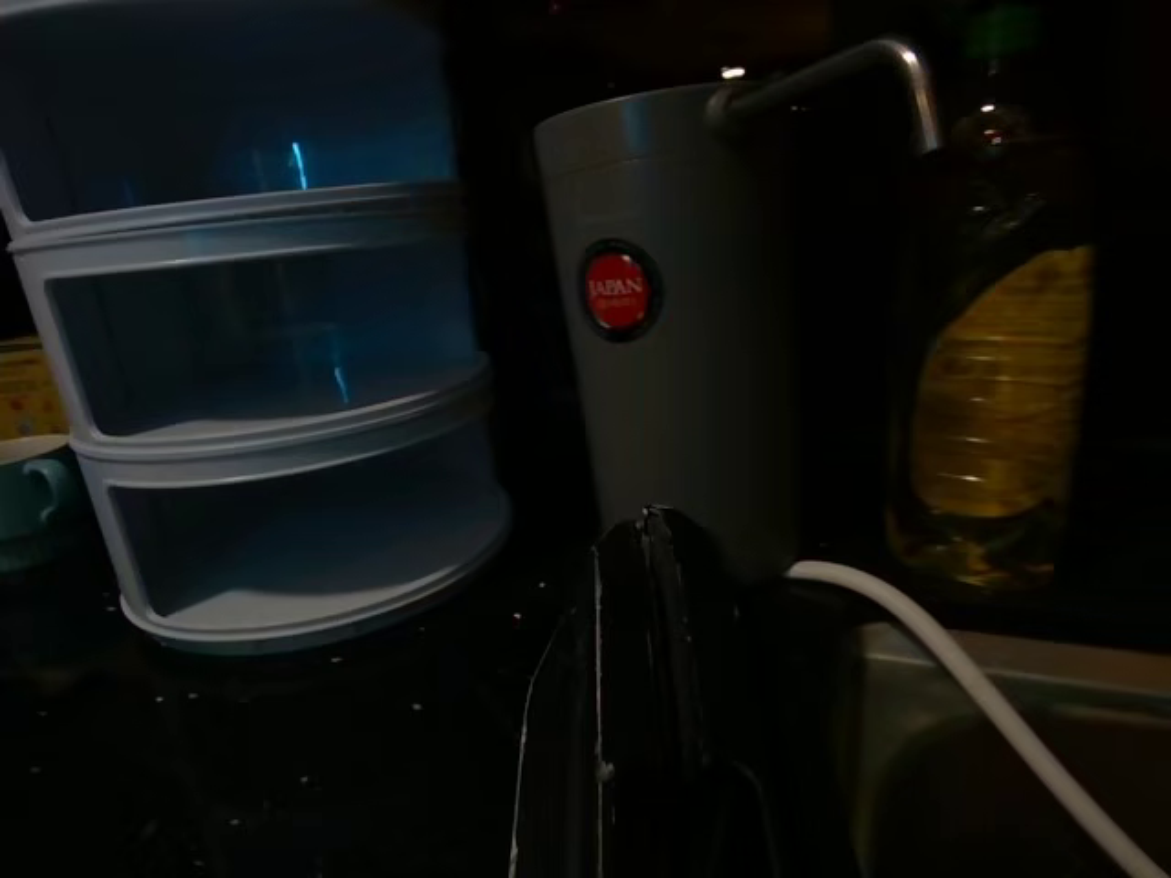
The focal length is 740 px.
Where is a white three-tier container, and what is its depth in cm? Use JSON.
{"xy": [238, 247], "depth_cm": 31.8}
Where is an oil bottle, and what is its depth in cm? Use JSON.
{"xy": [994, 321], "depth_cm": 35.1}
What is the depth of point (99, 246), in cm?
31.7
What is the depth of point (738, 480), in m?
0.36
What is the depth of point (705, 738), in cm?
6.6
